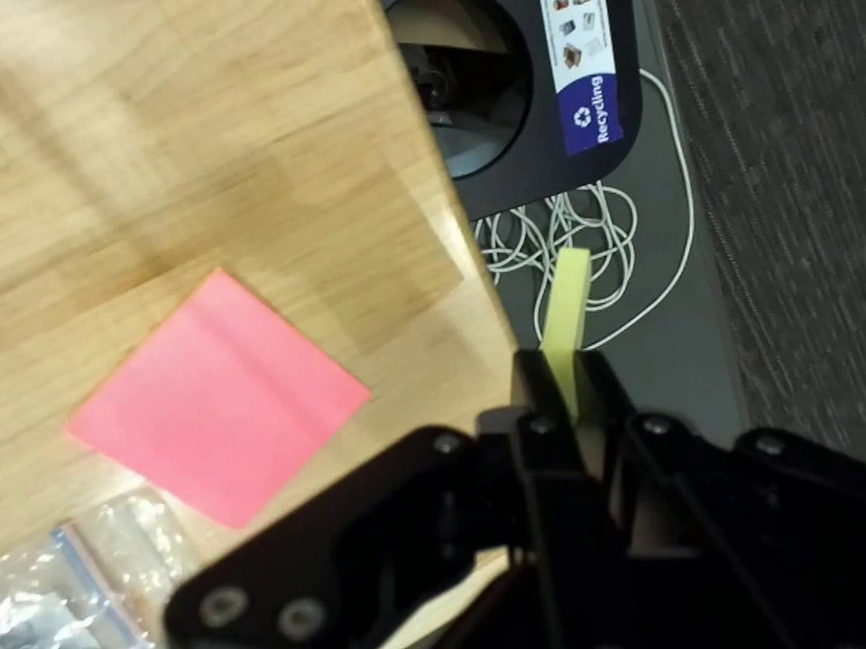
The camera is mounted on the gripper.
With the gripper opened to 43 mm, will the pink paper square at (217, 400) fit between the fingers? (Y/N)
N
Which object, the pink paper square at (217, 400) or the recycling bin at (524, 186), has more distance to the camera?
the recycling bin
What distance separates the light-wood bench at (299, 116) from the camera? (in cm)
about 22.4 cm
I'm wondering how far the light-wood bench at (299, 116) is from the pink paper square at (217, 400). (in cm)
about 10.6 cm
